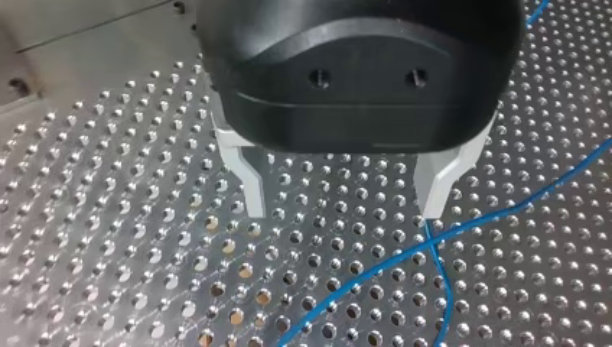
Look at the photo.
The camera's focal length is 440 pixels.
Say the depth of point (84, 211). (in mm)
Approx. 280mm
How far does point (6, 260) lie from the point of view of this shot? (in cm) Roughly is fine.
Approx. 26cm
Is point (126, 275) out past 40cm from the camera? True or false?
False
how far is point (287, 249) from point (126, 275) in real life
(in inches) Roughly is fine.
Approx. 4in
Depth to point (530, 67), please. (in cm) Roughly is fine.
Approx. 41cm
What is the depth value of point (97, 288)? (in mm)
Approx. 258mm
